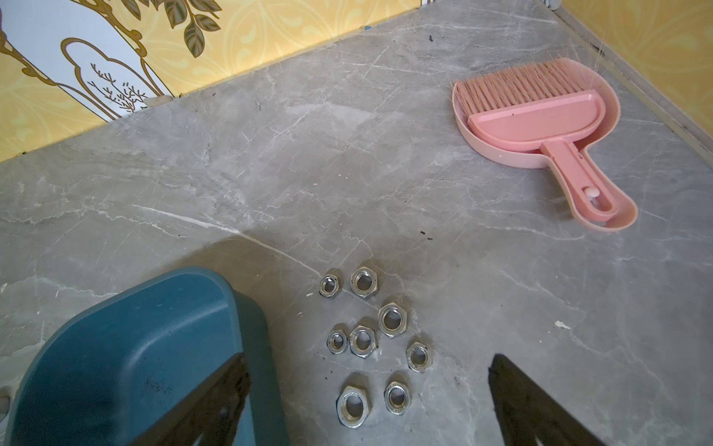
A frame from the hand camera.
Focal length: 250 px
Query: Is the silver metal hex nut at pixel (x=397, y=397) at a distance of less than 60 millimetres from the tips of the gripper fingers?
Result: No.
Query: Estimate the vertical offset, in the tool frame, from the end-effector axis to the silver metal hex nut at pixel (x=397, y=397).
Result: Down: 109 millimetres.
